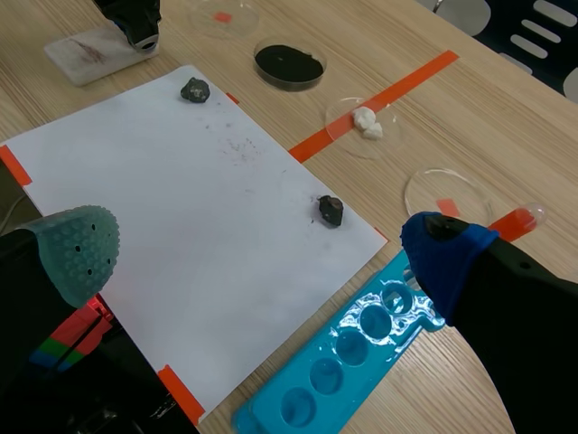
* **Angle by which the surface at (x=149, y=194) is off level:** 0°
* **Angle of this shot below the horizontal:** 59°
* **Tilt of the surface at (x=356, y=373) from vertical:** 81°
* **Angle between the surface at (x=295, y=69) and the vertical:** 87°
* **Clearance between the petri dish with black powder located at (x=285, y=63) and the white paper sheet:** 5.6 cm
